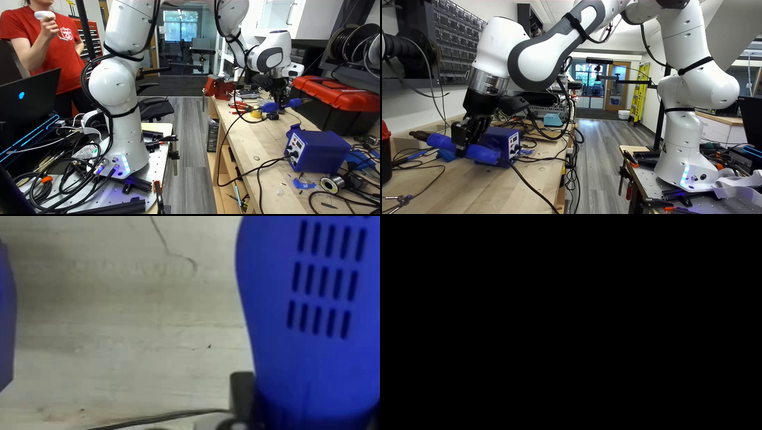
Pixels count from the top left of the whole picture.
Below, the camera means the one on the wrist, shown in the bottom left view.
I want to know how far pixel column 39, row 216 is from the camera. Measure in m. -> 0.291
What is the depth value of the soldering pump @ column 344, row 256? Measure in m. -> 0.122
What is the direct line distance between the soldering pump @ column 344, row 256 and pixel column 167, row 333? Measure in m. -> 0.223
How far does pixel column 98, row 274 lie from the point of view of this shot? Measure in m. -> 0.312
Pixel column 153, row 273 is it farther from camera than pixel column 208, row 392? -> no
